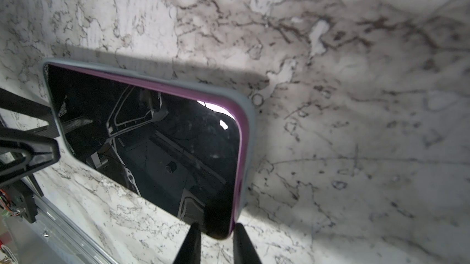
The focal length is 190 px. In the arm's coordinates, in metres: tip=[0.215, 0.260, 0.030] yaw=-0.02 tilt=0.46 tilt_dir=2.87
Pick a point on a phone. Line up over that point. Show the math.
Phone: at (164, 135)
Where the gripper would land: (217, 230)
Gap right in the picture ≈ -0.030 m
Gap up in the picture ≈ 0.044 m
Picture right, in the arm's axes = (cos(yaw), sin(yaw)) = (cos(-0.02), sin(-0.02)) = (1.000, -0.020)
Picture up, in the arm's axes = (-sin(yaw), cos(yaw)) = (0.020, 1.000)
Move = gap right × picture right + gap up × picture up = -0.030 × (1.000, -0.020) + 0.044 × (0.020, 1.000) = (-0.029, 0.045) m
Target = tip + move = (0.215, 0.260) + (-0.029, 0.045) = (0.186, 0.305) m
Distance to move = √((-0.029)² + 0.045²) = 0.054 m
Lined up already (within 0.02 m)? 0.054 ≥ 0.02, so no
